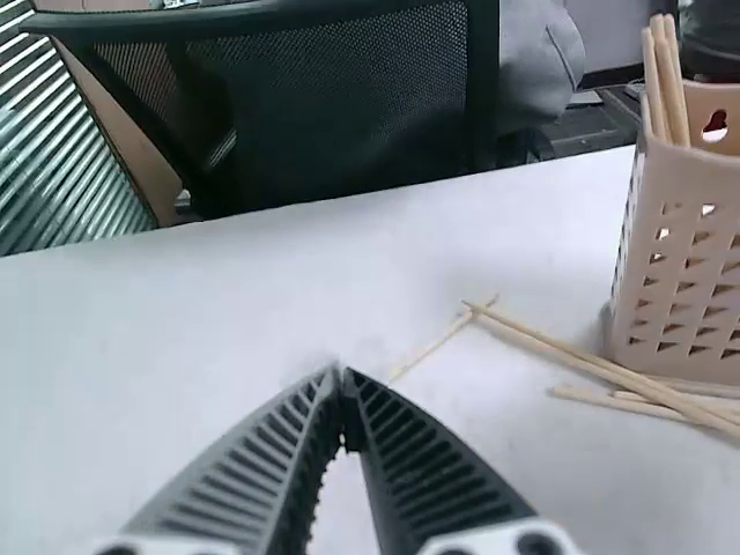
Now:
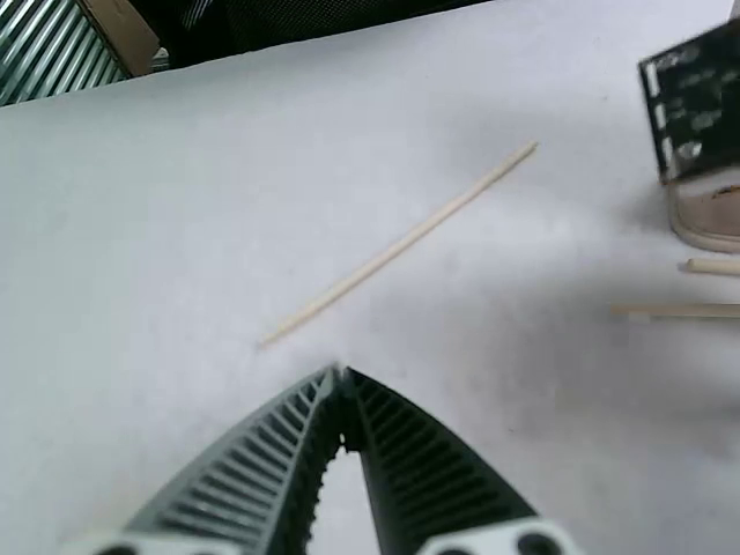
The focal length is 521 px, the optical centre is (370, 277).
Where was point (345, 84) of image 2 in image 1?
[347, 240]
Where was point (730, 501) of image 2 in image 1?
out of view
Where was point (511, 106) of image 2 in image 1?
[479, 263]
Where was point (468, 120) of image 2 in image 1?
[446, 273]
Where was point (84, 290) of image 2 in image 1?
[126, 413]
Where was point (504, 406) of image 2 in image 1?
hidden
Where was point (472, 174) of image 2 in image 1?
[449, 317]
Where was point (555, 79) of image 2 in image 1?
[513, 241]
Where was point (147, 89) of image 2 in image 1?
[182, 239]
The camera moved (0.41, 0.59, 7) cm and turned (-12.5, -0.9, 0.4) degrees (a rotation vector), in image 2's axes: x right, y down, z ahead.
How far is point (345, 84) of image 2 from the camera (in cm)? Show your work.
Same point in image 1: (347, 240)
Lens distortion: small
Without the rotation = (347, 240) rotated by (12.5, 0.9, -0.4) degrees = (354, 122)
Parallax in y = 122 − 84 = 38 px
Pixels from centre = 122 − 277 = -155 px
Depth = (focal length × move down − pixels from centre × move ahead) / parallax = (521 × 0.59 − (-155) × 7) / 38 = (307.39 − (-1085)) / 38 = 1392.39 / 38 = 36.6 cm
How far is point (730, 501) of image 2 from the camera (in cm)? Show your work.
Same point in image 1: out of view, so can't triangulate
Estimated depth ≈ 18.0 cm
